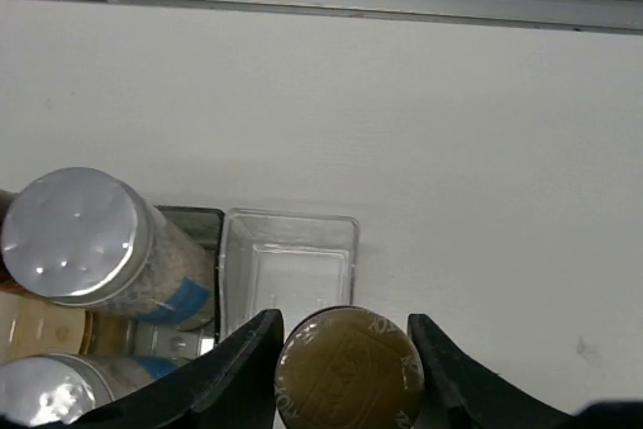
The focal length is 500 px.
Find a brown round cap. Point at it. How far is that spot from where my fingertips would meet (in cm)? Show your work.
Where the fingertips would meet: pixel (346, 322), depth ≈ 14.9 cm
Brown round cap: pixel (348, 379), depth ≈ 9.7 cm
Ahead = object depth - fingertip depth = 9.7 - 14.9 = -5.2 cm
Right of the fingertips ≈ 0.2 cm
Down from the fingertips ≈ 0.5 cm
Straight-line distance = sqrt(ahead^2 + right^2 + down^2) = sqrt((-5.2)^2 + 0.2^2 + 0.5^2) = 5.2 cm
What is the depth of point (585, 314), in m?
0.35
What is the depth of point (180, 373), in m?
0.10
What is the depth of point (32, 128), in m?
0.38
